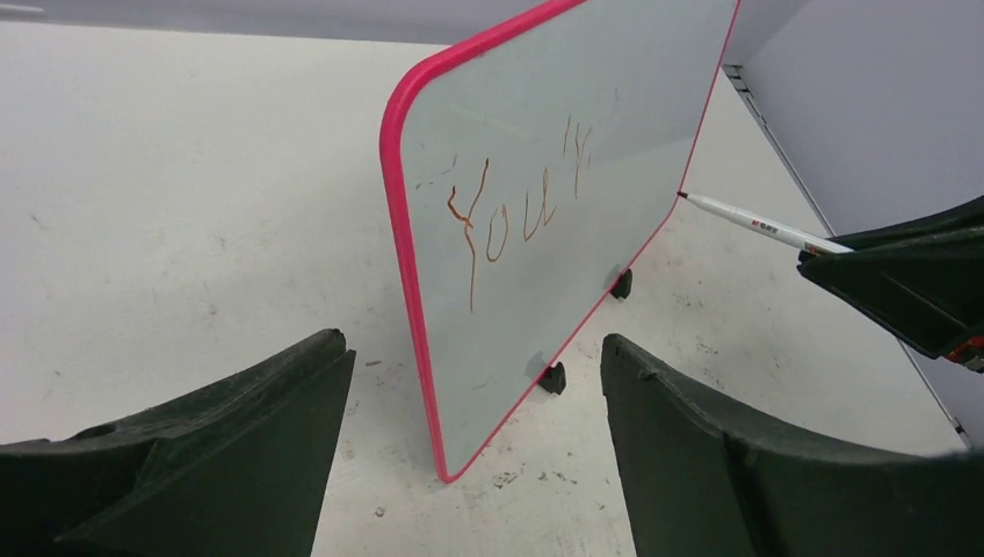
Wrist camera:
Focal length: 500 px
Prompt: With the gripper at the image centre, which of its sides is less likely to bump the marker @ (811, 244), right or left?
(A) right (B) left
Response: B

Prompt: Swinging the camera right or left: which one points it more at the marker @ (811, 244)?
(A) right (B) left
Response: A

